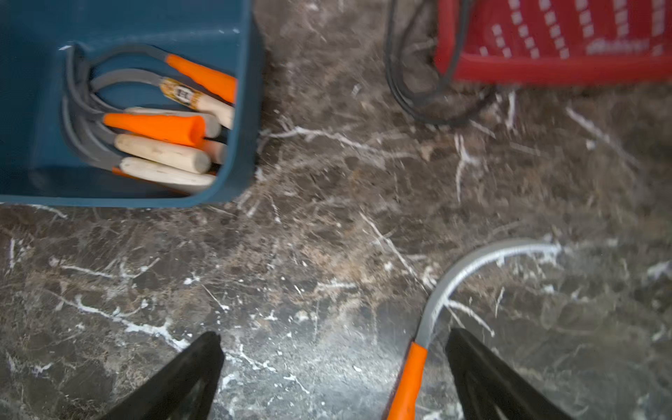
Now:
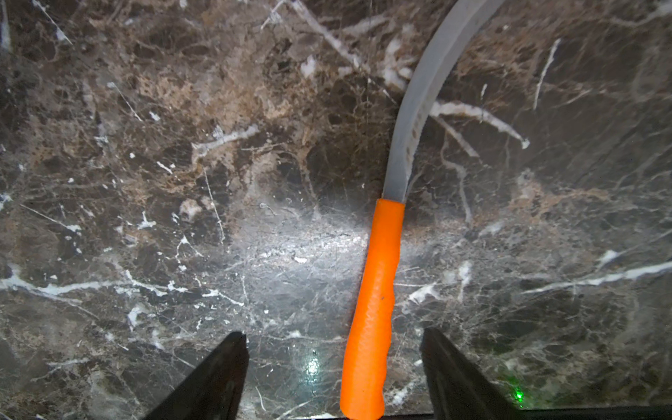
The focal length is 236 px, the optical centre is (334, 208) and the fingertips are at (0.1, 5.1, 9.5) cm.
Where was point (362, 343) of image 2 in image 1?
out of view
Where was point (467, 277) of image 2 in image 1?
[461, 412]
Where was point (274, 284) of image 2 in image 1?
[335, 382]
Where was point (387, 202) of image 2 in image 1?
[417, 345]
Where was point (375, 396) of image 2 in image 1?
out of view
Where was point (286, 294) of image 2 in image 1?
[341, 393]
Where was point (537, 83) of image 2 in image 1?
[495, 304]
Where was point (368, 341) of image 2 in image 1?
out of view
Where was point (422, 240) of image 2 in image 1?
[435, 376]
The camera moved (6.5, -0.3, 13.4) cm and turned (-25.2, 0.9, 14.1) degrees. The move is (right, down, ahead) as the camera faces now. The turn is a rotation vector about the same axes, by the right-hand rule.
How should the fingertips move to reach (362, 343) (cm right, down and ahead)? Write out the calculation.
Same point in image 1: out of view, so can't triangulate
Depth by eye ~ 14.8 cm
Right of the camera ~ 1.8 cm
Down from the camera ~ 7.9 cm
From the fingertips = (right, down, depth) - fingertips = (1.8, 7.9, 14.8) - (0.1, 5.1, 9.5) = (1.7, 2.8, 5.3) cm
Between the fingers? no
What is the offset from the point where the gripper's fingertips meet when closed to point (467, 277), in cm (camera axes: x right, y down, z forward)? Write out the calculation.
Same point in image 1: (461, 412)
Lens distortion: small, but non-square pixels can throw off triangulation
Depth by eye ~ 14.7 cm
Right of the camera ~ 8.3 cm
Down from the camera ~ 4.0 cm
From the fingertips = (right, down, depth) - fingertips = (8.3, 4.0, 14.7) - (0.1, 5.1, 9.5) = (8.2, -1.1, 5.2) cm
Between the fingers? no
